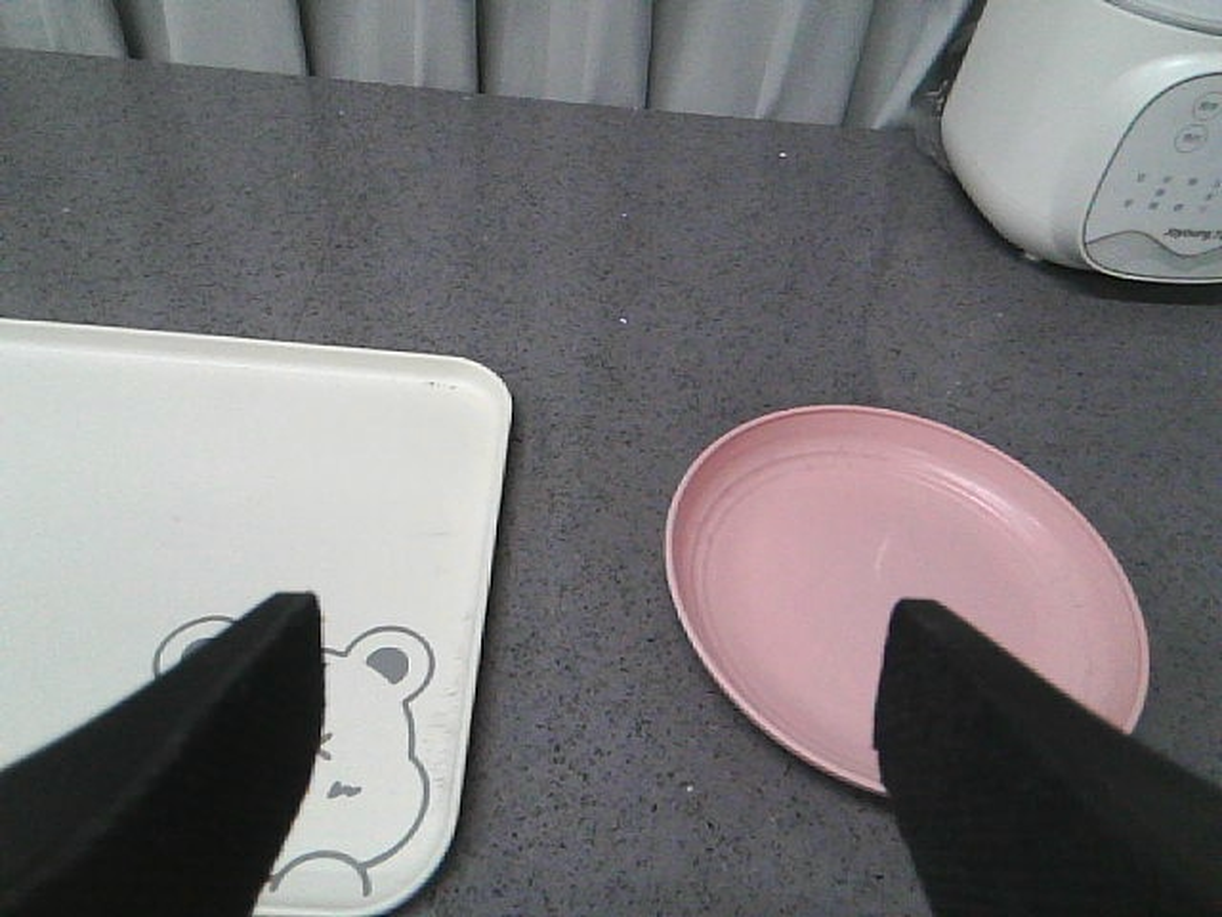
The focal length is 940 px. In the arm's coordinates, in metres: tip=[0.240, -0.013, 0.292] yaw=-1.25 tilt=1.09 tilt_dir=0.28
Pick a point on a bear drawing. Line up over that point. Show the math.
Bear drawing: pixel (367, 797)
Spot straight below the gripper: below the picture
Error right in the picture ≈ -0.059 m
Error up in the picture ≈ 0.066 m
Picture right, in the arm's axes = (cos(yaw), sin(yaw)) = (cos(-1.25), sin(-1.25)) = (0.315, -0.949)
Picture up, in the arm's axes = (-sin(yaw), cos(yaw)) = (0.949, 0.315)
Move = error right × picture right + error up × picture up = -0.059 × (0.315, -0.949) + 0.066 × (0.949, 0.315) = (0.044, 0.077) m
Goal = tip + move = (0.240, -0.013) + (0.044, 0.077) = (0.284, 0.064) m
Length of the move = √(0.044² + 0.077²) = 0.089 m
Lined up already (within 0.02 m)? 0.089 ≥ 0.02, so no
